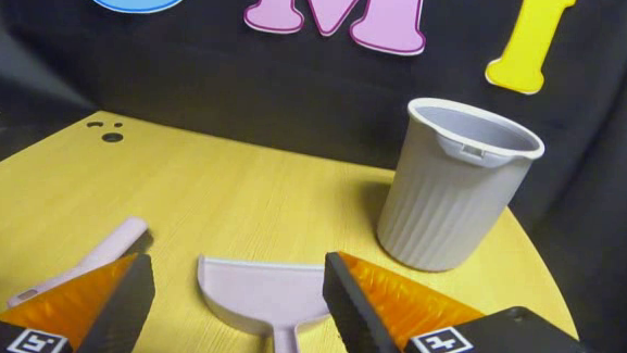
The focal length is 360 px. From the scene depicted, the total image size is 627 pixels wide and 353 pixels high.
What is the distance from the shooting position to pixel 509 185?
0.413m

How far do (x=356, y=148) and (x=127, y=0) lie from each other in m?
0.624

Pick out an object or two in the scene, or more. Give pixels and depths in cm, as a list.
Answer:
- garbage bin (453,185): 42.6 cm
- desk (193,191): 60.7 cm
- dustpan (267,299): 40.1 cm

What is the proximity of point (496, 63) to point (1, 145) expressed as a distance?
122.7 centimetres

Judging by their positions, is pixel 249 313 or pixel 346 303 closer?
pixel 346 303

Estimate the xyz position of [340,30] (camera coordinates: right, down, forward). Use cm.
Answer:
(6.1, -30.4, 60.2)

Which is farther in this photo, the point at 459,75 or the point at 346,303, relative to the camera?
the point at 459,75

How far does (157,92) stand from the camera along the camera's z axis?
2.380 ft

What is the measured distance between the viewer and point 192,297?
1.340 feet

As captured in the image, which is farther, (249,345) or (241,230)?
(241,230)

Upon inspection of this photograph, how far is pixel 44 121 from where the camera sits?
70.8 cm

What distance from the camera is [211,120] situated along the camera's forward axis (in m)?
0.767

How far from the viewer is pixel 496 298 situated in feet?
1.531

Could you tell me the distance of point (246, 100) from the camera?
722 millimetres

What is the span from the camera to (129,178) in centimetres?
59.4

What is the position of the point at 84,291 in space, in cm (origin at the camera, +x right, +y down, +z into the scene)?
(-7.9, 5.3, 10.2)

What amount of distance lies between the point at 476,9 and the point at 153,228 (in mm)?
727

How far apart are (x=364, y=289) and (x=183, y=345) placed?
1.047ft
